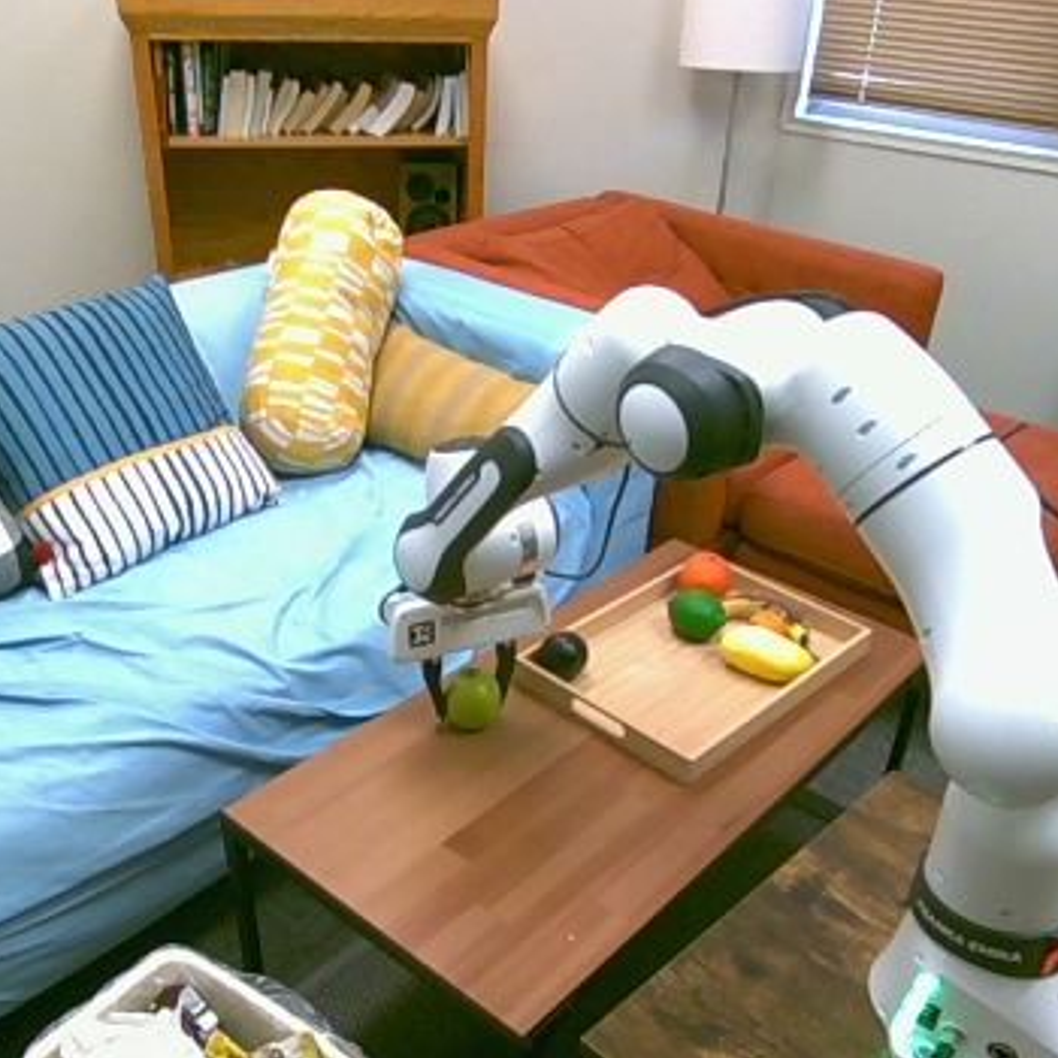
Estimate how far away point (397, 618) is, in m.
1.372
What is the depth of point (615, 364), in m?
0.998
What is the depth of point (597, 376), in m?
1.017
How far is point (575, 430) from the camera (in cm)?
105.3
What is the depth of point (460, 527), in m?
1.160
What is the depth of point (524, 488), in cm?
109.3
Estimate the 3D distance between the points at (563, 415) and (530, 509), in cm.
20.5
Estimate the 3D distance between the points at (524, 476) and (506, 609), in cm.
35.1
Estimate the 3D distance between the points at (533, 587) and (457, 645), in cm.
11.1
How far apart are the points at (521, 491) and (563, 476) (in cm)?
4.1
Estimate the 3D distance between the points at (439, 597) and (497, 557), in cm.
7.1
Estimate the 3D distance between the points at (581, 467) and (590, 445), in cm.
2.6
